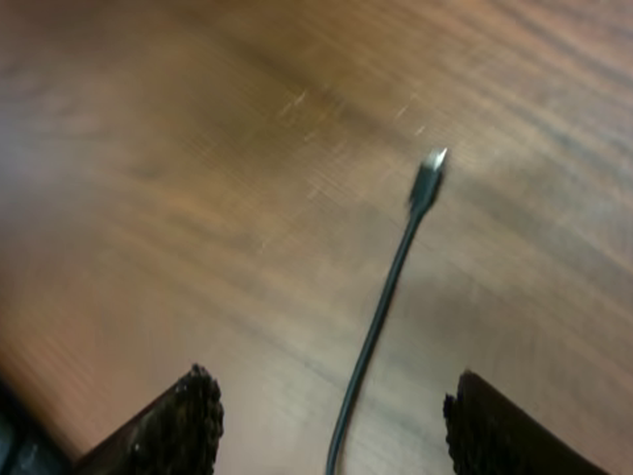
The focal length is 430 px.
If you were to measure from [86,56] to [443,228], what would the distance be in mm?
248

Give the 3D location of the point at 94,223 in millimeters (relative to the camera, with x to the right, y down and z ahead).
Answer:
(-143, -9, 285)

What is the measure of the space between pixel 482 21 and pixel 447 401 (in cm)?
17.3

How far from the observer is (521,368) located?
0.18m

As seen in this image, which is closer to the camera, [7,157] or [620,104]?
[620,104]

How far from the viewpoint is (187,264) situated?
0.839 feet

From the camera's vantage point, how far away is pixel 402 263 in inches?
8.02

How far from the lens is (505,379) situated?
18.8 cm

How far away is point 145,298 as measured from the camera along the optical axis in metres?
0.27

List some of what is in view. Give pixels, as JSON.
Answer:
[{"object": "charger cable", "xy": [379, 317]}]

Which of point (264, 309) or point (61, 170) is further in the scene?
point (61, 170)

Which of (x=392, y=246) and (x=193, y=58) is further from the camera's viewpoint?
(x=193, y=58)

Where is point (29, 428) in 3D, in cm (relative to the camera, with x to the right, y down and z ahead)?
(-20.1, 13.4, 31.3)

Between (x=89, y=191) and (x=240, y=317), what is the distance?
135mm

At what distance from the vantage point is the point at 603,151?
0.17 m

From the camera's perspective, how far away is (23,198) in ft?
1.03

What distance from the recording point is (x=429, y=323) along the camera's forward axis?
0.658 ft

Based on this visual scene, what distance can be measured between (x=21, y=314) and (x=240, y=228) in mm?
200
